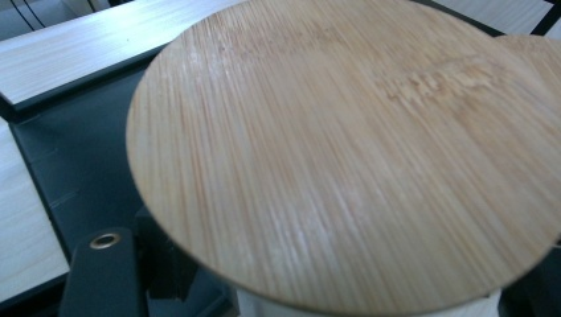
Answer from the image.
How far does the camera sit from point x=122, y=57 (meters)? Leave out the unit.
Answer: 0.263
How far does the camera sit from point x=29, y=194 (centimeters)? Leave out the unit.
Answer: 17.9
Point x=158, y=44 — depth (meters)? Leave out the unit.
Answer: 0.275
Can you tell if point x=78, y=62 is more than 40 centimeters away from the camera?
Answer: No
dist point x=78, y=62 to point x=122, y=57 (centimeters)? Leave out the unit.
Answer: 3.8
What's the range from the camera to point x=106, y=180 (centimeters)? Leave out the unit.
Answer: 17.4
